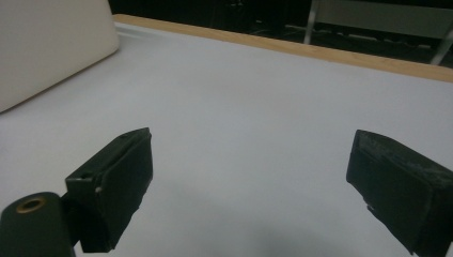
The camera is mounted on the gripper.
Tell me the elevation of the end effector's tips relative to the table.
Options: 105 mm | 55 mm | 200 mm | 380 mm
105 mm
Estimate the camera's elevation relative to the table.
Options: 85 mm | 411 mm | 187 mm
187 mm
